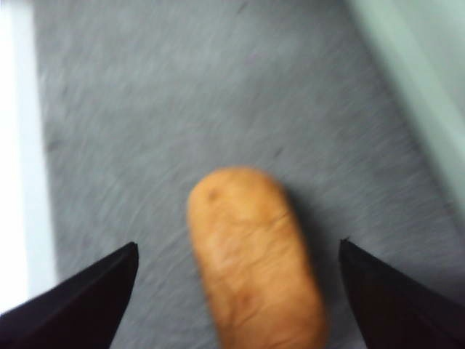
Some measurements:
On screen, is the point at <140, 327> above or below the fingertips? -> below
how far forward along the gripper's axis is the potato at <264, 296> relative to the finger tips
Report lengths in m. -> 0.007 m
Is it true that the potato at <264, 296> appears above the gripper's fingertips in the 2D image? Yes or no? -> no
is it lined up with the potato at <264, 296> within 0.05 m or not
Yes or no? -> yes
